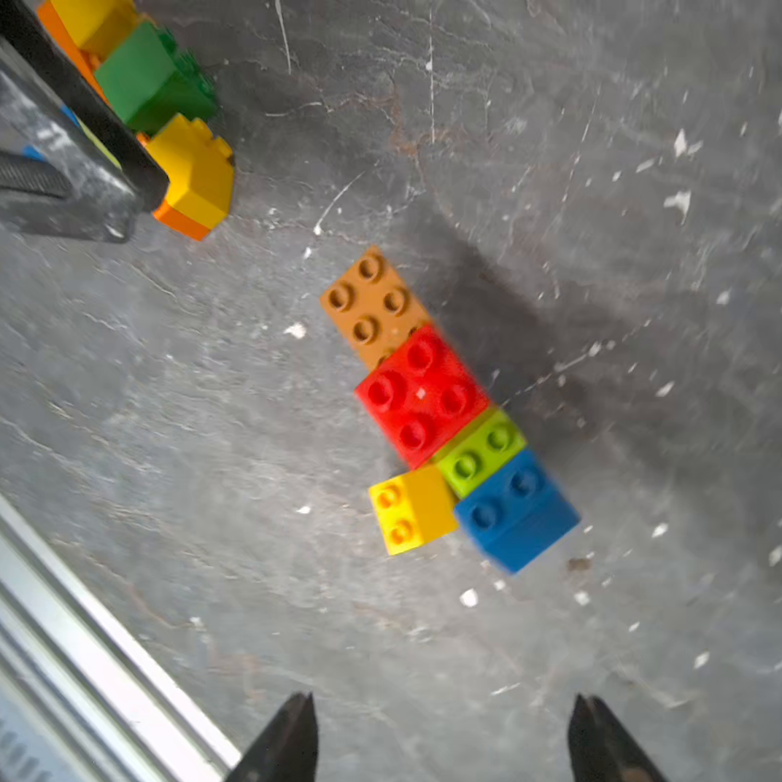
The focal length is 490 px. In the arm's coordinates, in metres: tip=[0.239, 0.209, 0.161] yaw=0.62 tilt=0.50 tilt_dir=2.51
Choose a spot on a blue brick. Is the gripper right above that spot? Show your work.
Blue brick: pixel (516, 515)
Spot straight below the gripper: (504, 549)
Offset right in the picture ≈ 0.010 m
Offset up in the picture ≈ 0.027 m
Picture right, in the arm's axes = (cos(yaw), sin(yaw)) = (cos(0.62), sin(0.62)) = (0.814, 0.581)
Picture up, in the arm's axes = (-sin(yaw), cos(yaw)) = (-0.581, 0.814)
Move = offset right × picture right + offset up × picture up = 0.010 × (0.814, 0.581) + 0.027 × (-0.581, 0.814) = (-0.008, 0.028) m
New position = tip + move = (0.239, 0.209) + (-0.008, 0.028) = (0.231, 0.237) m
Distance to move = √((-0.008)² + 0.028²) = 0.029 m
Lined up (within 0.02 m)? 0.029 ≥ 0.02, so no
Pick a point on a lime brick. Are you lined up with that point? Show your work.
Lime brick: pixel (481, 450)
Spot straight below the gripper: (504, 549)
Offset right in the picture ≈ -0.002 m
Offset up in the picture ≈ 0.047 m
Picture right, in the arm's axes = (cos(yaw), sin(yaw)) = (cos(0.62), sin(0.62)) = (0.814, 0.581)
Picture up, in the arm's axes = (-sin(yaw), cos(yaw)) = (-0.581, 0.814)
Move = offset right × picture right + offset up × picture up = -0.002 × (0.814, 0.581) + 0.047 × (-0.581, 0.814) = (-0.029, 0.037) m
New position = tip + move = (0.239, 0.209) + (-0.029, 0.037) = (0.210, 0.246) m
Distance to move = √((-0.029)² + 0.037²) = 0.047 m
Lined up (within 0.02 m)? 0.047 ≥ 0.02, so no
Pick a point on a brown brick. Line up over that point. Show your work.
Brown brick: pixel (376, 303)
Spot straight below the gripper: (504, 549)
Offset right in the picture ≈ -0.047 m
Offset up in the picture ≈ 0.101 m
Picture right, in the arm's axes = (cos(yaw), sin(yaw)) = (cos(0.62), sin(0.62)) = (0.814, 0.581)
Picture up, in the arm's axes = (-sin(yaw), cos(yaw)) = (-0.581, 0.814)
Move = offset right × picture right + offset up × picture up = -0.047 × (0.814, 0.581) + 0.101 × (-0.581, 0.814) = (-0.097, 0.055) m
New position = tip + move = (0.239, 0.209) + (-0.097, 0.055) = (0.142, 0.264) m
Distance to move = √((-0.097)² + 0.055²) = 0.112 m
Lined up to begin with (within 0.02 m)? 0.112 ≥ 0.02, so no
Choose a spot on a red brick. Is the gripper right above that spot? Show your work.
Red brick: pixel (422, 395)
Spot straight below the gripper: (504, 549)
Offset right in the picture ≈ -0.021 m
Offset up in the picture ≈ 0.064 m
Picture right, in the arm's axes = (cos(yaw), sin(yaw)) = (cos(0.62), sin(0.62)) = (0.814, 0.581)
Picture up, in the arm's axes = (-sin(yaw), cos(yaw)) = (-0.581, 0.814)
Move = offset right × picture right + offset up × picture up = -0.021 × (0.814, 0.581) + 0.064 × (-0.581, 0.814) = (-0.054, 0.040) m
New position = tip + move = (0.239, 0.209) + (-0.054, 0.040) = (0.185, 0.249) m
Distance to move = √((-0.054)² + 0.040²) = 0.067 m
Lined up (within 0.02 m)? 0.067 ≥ 0.02, so no
